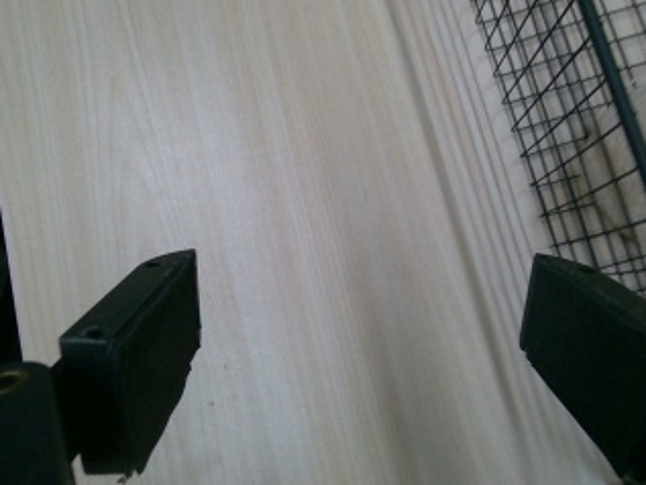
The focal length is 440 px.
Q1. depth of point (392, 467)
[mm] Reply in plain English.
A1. Point (392, 467) has a depth from the camera of 184 millimeters.

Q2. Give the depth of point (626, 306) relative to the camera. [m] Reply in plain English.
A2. Point (626, 306) appears at a camera distance of 0.072 meters.

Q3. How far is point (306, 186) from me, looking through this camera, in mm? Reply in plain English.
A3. In camera coordinates, point (306, 186) has a depth of 202 millimeters.

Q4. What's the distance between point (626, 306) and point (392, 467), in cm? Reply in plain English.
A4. The segment joining point (626, 306) and point (392, 467) has a length of 14.1 centimeters.

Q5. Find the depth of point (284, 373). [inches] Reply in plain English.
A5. The estimated depth of point (284, 373) from the camera is 7.6 inches.

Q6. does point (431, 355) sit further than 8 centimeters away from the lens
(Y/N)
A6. Y

